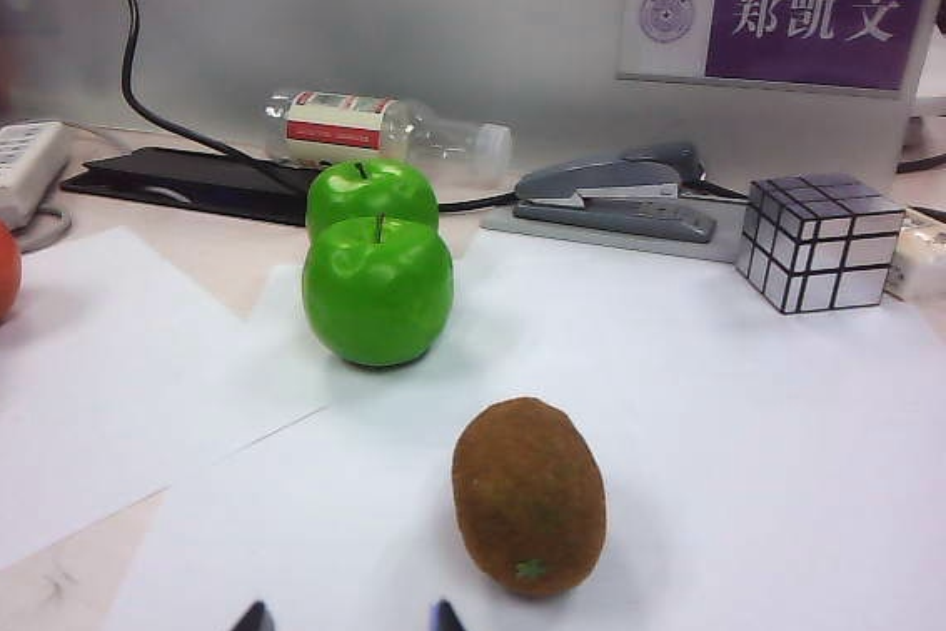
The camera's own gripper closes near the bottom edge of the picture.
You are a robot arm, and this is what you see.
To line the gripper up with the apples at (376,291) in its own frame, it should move 18 mm to the left and 97 mm down.
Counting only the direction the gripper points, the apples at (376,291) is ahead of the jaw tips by 253 mm.
